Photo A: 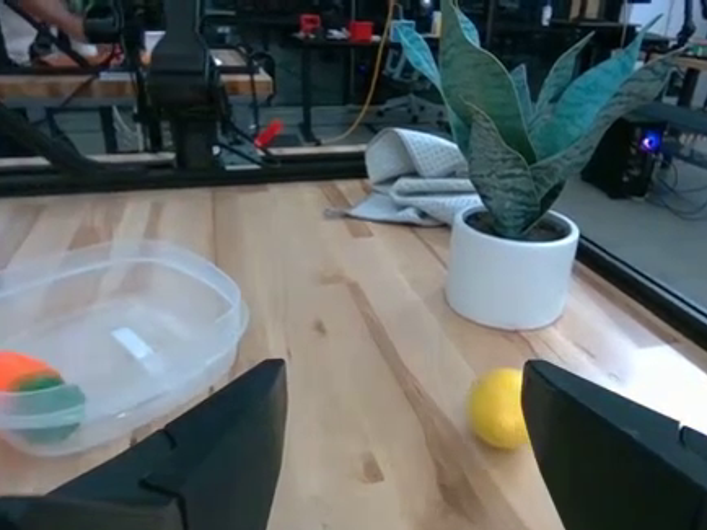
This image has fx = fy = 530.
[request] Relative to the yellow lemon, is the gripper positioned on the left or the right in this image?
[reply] left
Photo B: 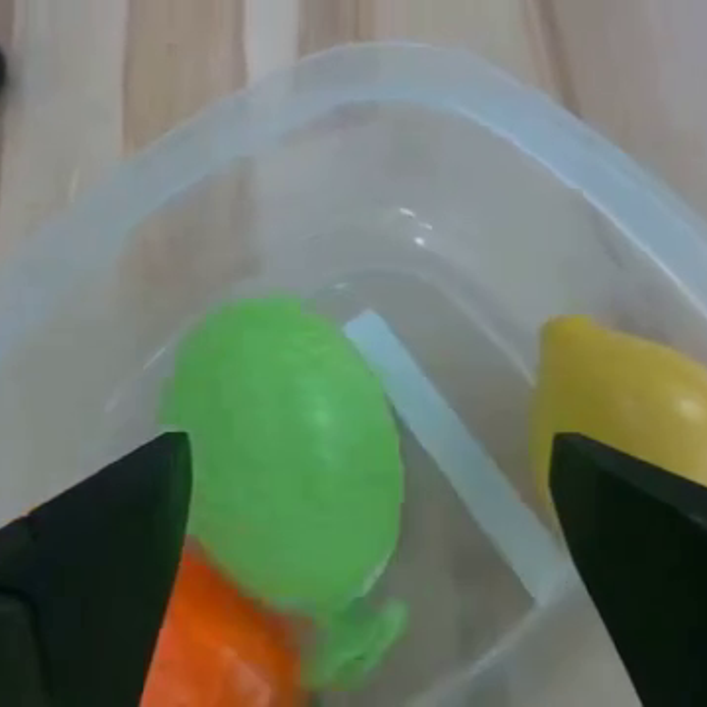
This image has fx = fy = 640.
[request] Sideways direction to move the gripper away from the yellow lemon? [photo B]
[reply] left
